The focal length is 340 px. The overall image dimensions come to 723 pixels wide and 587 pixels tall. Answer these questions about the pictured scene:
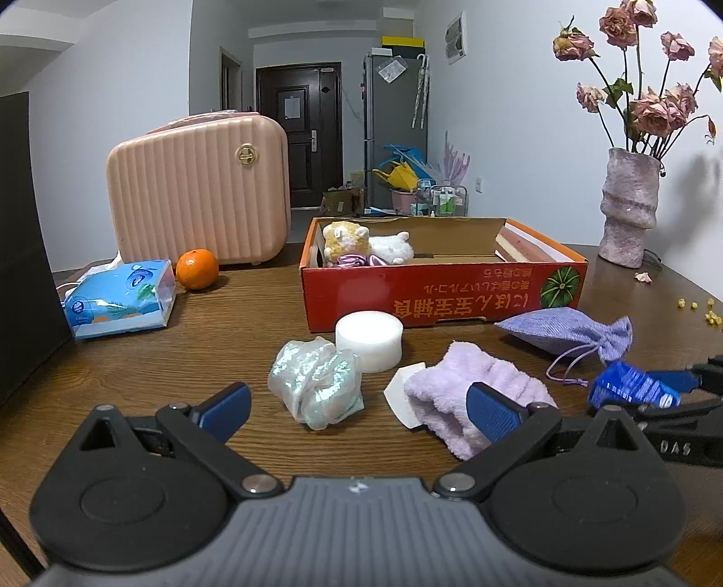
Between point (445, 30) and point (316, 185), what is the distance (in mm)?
2990

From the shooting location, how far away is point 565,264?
0.32 m

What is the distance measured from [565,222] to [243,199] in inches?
43.15

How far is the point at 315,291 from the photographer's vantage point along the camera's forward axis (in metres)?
0.32

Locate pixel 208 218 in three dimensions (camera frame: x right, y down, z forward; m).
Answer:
(-0.225, -0.125, 0.460)

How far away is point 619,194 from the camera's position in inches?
19.30

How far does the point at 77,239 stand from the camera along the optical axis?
7.781 feet

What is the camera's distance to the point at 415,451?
0.21 metres

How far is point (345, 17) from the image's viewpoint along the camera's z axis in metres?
3.13

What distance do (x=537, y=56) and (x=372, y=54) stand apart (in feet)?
6.32

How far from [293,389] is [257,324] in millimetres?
166

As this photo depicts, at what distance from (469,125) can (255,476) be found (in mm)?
2181

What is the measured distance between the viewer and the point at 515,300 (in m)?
0.34

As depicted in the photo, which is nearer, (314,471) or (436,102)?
(314,471)

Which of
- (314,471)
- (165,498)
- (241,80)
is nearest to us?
(165,498)

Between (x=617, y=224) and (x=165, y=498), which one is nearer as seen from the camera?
(x=165, y=498)

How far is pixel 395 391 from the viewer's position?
0.786ft

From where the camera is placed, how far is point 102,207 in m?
2.29

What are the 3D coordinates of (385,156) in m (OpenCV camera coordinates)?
(0.220, -1.264, 2.734)

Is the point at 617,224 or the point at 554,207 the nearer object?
the point at 617,224

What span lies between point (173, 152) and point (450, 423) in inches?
19.28

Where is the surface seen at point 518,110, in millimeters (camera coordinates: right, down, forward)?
(717, -867, 1227)

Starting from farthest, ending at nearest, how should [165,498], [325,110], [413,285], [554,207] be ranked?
[325,110], [554,207], [413,285], [165,498]
